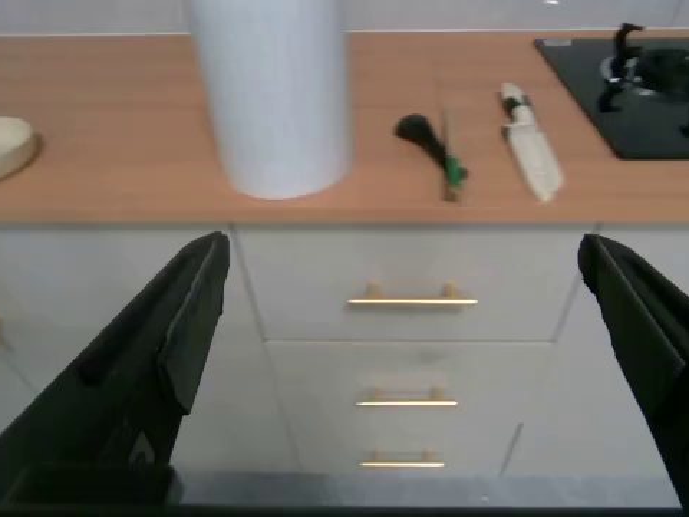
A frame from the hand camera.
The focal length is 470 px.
How much distance separates the camera from the white ribbed utensil holder near <269, 92>? Use cm.
Answer: ~39.0cm
What's farther from the viewpoint: the spot at pixel <315, 198> or the spot at pixel <350, 356>?
Answer: the spot at pixel <350, 356>
What's the camera depth reading for the white knife near <531, 140>? Use cm.
Answer: ~50.5cm
